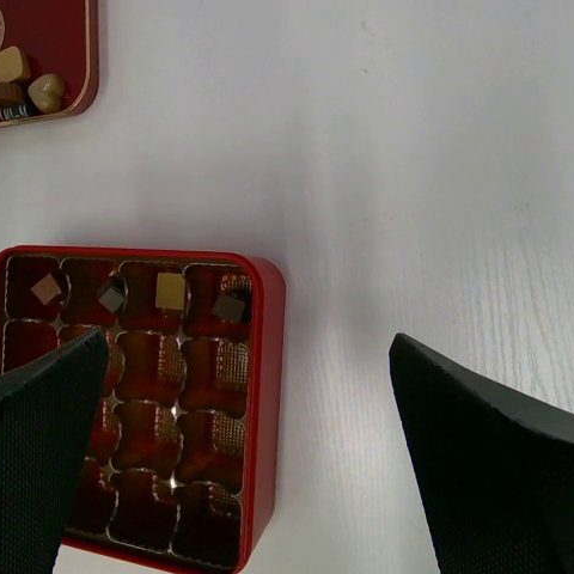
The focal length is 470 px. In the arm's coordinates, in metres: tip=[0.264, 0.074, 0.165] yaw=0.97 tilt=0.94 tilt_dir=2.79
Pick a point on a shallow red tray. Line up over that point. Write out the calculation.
Shallow red tray: at (55, 30)
Going straight down, the gripper lands at: (327, 322)
Error right in the image ≈ -0.203 m
Error up in the image ≈ 0.215 m
Image right, in the arm's axes = (cos(yaw), sin(yaw)) = (cos(0.97), sin(0.97)) = (0.565, 0.825)
Image up, in the arm's axes = (-sin(yaw), cos(yaw)) = (-0.825, 0.565)
Move = error right × image right + error up × image up = -0.203 × (0.565, 0.825) + 0.215 × (-0.825, 0.565) = (-0.292, -0.046) m
New position = tip + move = (0.264, 0.074) + (-0.292, -0.046) = (-0.028, 0.028) m
Distance to move = √((-0.292)² + (-0.046)²) = 0.296 m
Already lined up (within 0.02 m)? 0.296 ≥ 0.02, so no
